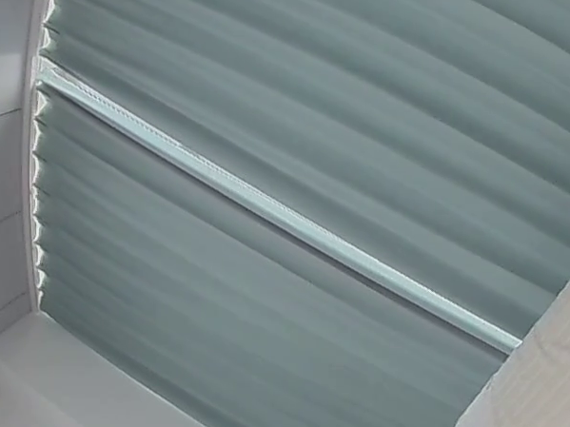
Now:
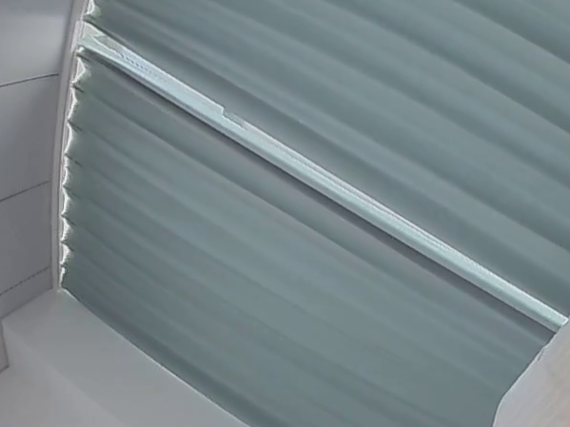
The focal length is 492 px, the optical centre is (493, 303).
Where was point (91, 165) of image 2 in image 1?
[59, 196]
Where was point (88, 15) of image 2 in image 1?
[44, 49]
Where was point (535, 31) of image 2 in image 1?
[477, 64]
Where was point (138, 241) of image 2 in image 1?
[110, 267]
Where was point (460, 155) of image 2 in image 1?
[409, 187]
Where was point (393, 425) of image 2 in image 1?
out of view
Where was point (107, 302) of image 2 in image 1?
[85, 324]
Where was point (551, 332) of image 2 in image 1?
[502, 357]
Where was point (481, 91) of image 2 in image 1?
[427, 125]
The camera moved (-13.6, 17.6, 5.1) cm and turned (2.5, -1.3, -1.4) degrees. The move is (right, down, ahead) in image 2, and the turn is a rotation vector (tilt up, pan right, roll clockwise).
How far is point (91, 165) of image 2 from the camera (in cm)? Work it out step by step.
Same point in image 1: (59, 196)
Lens distortion: too large to triangulate
Estimated depth ≈ 201.3 cm
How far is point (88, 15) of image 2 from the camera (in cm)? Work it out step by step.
Same point in image 1: (44, 49)
Lens distortion: too large to triangulate
Estimated depth ≈ 164.3 cm
